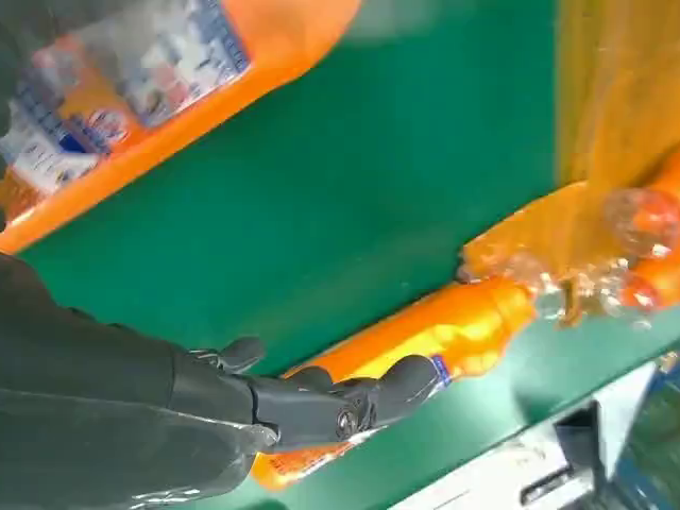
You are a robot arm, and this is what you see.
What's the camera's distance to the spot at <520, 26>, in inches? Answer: approx. 11.2 inches
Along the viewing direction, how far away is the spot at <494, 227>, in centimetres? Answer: approx. 38.7 centimetres
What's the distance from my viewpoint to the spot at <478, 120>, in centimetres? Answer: approx. 31.6 centimetres
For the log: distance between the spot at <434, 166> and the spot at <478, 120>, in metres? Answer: approx. 0.042 metres
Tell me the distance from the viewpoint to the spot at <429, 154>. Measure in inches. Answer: approx. 12.5 inches
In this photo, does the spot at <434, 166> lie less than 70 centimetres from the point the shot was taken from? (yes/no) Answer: yes
